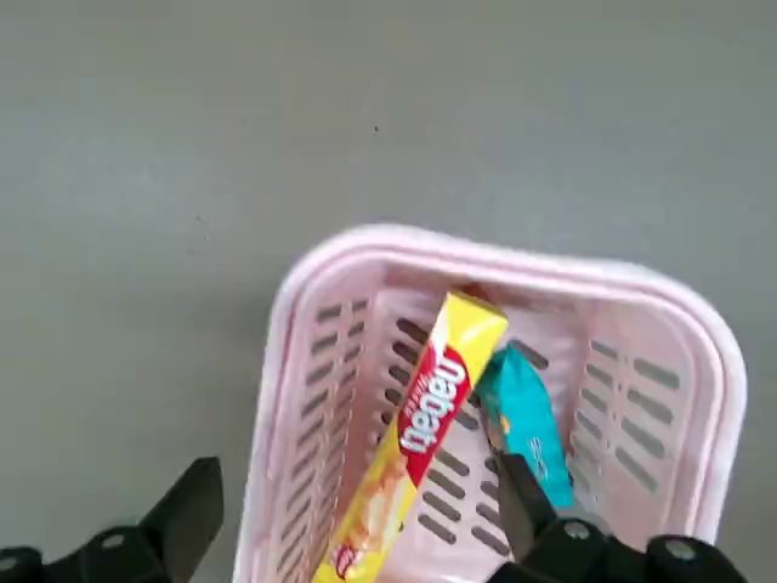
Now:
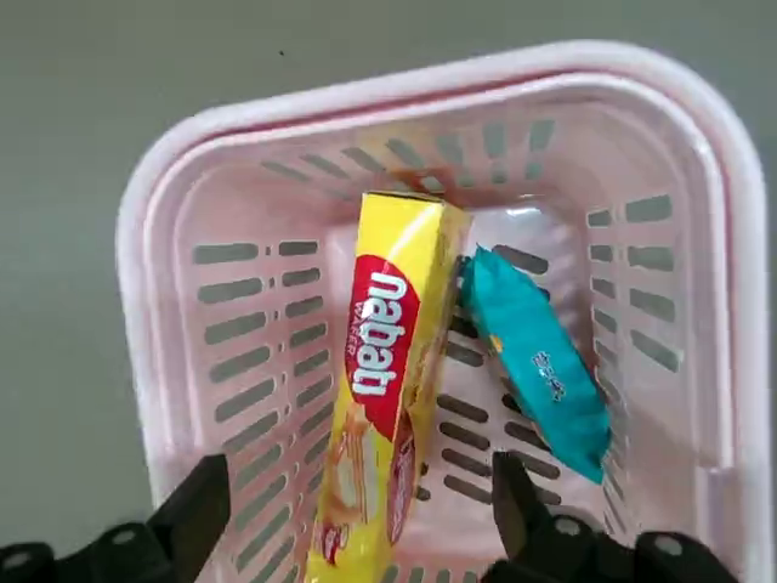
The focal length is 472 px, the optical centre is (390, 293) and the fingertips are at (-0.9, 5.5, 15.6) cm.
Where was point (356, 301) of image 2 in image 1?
[422, 375]
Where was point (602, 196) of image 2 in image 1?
[616, 337]
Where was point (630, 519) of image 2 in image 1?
out of view
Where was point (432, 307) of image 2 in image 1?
[471, 389]
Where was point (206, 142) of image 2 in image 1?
[380, 251]
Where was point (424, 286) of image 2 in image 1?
[476, 376]
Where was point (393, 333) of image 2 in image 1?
[444, 407]
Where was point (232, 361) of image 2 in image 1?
[312, 401]
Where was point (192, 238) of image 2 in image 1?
[321, 304]
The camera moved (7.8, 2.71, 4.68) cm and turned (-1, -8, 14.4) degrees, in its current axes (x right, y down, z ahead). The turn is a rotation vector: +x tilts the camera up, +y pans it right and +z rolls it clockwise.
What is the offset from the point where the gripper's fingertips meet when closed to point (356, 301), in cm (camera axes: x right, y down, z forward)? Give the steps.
In image 1: (422, 375)
Lens distortion: small
Without the rotation = (422, 375) rotated by (1, 8, -14.4) degrees = (507, 349)
Shift in x = 507 − 356 = 151 px
Pixels from centre = 507 − 390 = 117 px
Depth = (focal length × move right − pixels from centre × move ahead) ÷ shift = (472 × 7.8 − 117 × 4.68) ÷ 151 = (3681.6 − 547.56) ÷ 151 = 3134.04 ÷ 151 = 20.8 cm
Right of the camera = (x − centre x) × depth ÷ focal length = (356 − 390) × 20.8 ÷ 472 = -1.5 cm
Down from the camera = (y − centre y) × depth ÷ focal length = (301 − 293) × 20.8 ÷ 472 = 0.4 cm
Offset = (right, down, depth) − fingertips = (-1.5, 0.4, 20.8) − (-0.9, 5.5, 15.6) = (-0.6, -5.1, 5.2) cm
Between the fingers? no
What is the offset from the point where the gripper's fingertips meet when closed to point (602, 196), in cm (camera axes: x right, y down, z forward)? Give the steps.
In image 1: (616, 337)
Lens distortion: small
Without the rotation = (616, 337) rotated by (1, 8, -14.4) degrees = (706, 261)
Shift in x = 706 − 602 = 104 px
Pixels from centre = 706 − 390 = 316 px
Depth = (focal length × move right − pixels from centre × move ahead) ÷ shift = (472 × 7.8 − 316 × 4.68) ÷ 104 = (3681.6 − 1478.88) ÷ 104 = 2202.72 ÷ 104 = 21.2 cm
Right of the camera = (x − centre x) × depth ÷ focal length = (602 − 390) × 21.2 ÷ 472 = 9.5 cm
Down from the camera = (y − centre y) × depth ÷ focal length = (196 − 293) × 21.2 ÷ 472 = -4.4 cm
Offset = (right, down, depth) − fingertips = (9.5, -4.4, 21.2) − (-0.9, 5.5, 15.6) = (10.4, -9.9, 5.6) cm
Between the fingers? no
